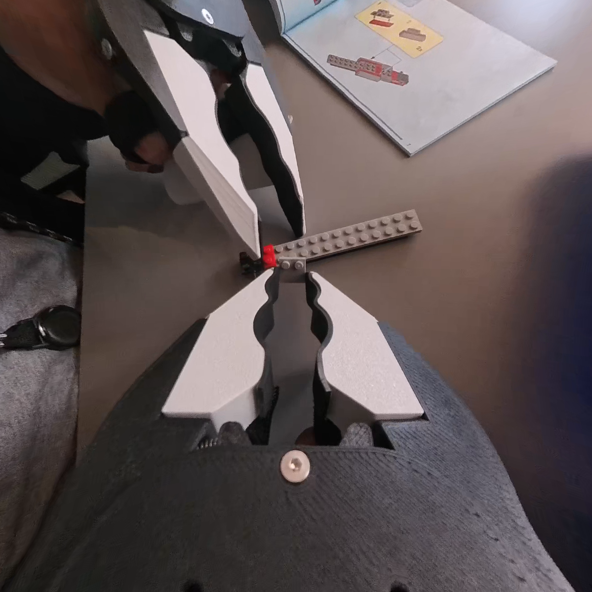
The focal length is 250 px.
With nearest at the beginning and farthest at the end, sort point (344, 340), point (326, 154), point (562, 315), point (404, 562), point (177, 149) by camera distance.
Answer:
point (404, 562) < point (344, 340) < point (177, 149) < point (562, 315) < point (326, 154)

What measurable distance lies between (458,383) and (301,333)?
9.1 cm

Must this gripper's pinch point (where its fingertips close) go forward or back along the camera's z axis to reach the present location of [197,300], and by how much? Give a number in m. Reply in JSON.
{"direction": "forward", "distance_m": 0.027}

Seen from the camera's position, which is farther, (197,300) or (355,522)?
(197,300)

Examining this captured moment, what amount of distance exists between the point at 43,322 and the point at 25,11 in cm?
16.7

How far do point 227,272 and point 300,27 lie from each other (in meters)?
0.261

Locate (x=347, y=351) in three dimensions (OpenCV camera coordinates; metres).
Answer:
(0.017, 0.018, 0.083)

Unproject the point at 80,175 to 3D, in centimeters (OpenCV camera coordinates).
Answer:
(-25.7, -14.4, 29.6)

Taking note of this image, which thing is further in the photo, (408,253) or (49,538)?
(408,253)

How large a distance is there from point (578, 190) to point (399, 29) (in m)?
0.202

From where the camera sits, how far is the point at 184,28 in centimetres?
11.4

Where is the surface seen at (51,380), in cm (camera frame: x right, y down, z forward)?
(-16.6, 5.7, 16.8)

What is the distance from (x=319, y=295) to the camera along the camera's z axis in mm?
112

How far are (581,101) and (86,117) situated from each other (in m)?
0.344

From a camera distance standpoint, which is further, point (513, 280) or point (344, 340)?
point (513, 280)

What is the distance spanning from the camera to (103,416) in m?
0.166

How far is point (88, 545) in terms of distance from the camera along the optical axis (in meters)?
0.040

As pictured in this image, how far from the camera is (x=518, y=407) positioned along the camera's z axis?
0.127 m

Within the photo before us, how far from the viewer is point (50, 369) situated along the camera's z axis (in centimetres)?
17.0

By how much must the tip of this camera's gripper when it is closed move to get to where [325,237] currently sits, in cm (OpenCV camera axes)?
(2.1, -2.5, 1.6)

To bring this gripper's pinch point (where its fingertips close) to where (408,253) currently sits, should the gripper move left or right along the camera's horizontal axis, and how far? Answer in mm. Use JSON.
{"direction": "right", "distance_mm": 75}

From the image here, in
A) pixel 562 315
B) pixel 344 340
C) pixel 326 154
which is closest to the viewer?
pixel 344 340

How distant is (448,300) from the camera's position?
14.9 cm

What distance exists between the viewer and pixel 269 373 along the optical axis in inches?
3.03

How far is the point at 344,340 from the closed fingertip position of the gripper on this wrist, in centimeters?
7.5

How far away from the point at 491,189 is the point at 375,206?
7.4 cm

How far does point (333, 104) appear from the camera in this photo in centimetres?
21.1
